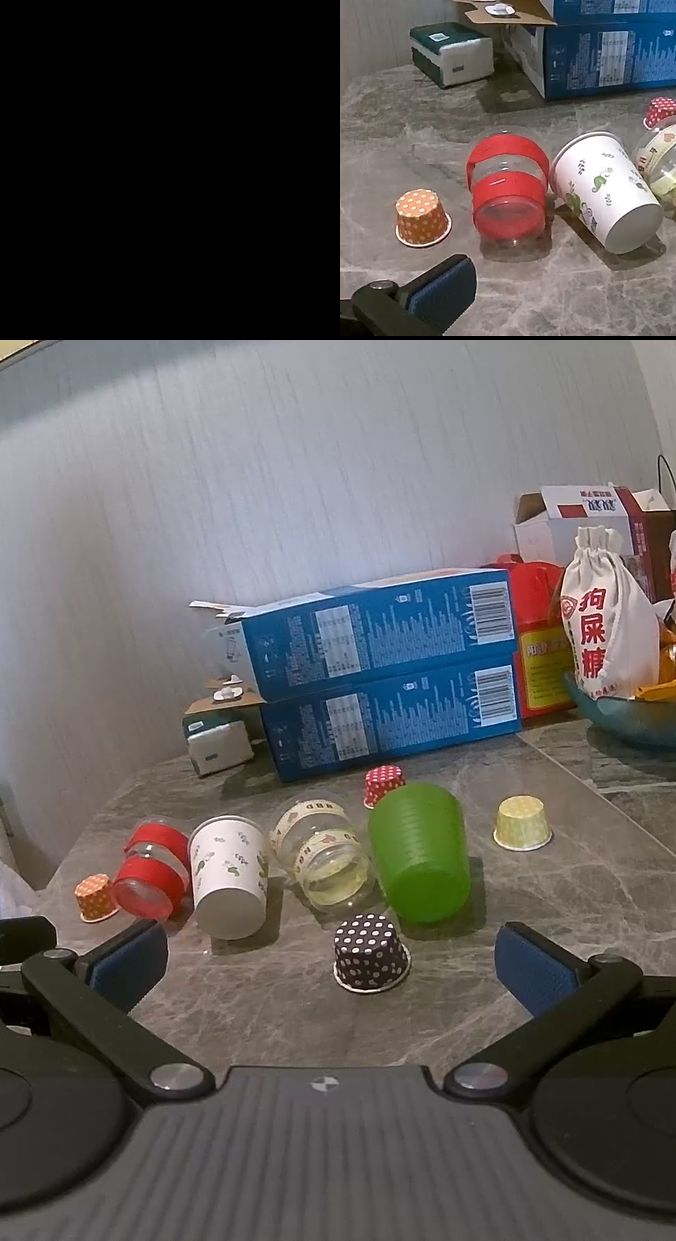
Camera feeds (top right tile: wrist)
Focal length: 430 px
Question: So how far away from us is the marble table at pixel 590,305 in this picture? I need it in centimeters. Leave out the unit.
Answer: 29

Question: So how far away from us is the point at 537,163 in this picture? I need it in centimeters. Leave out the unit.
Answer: 34

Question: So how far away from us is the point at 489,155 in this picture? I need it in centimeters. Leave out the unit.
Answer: 34

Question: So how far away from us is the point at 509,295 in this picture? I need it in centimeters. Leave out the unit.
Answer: 30

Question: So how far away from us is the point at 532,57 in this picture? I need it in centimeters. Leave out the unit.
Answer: 58

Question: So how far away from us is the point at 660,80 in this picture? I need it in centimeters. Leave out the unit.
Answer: 59

